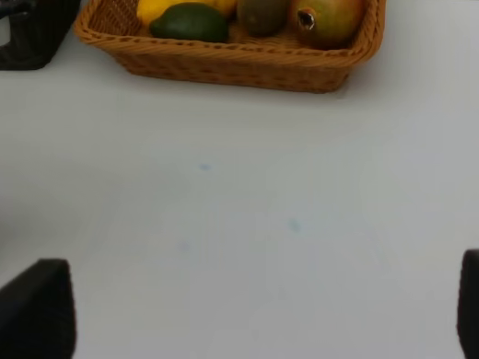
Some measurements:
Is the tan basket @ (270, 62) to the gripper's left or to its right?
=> right
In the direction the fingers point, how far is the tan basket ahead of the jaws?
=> ~39.6 centimetres
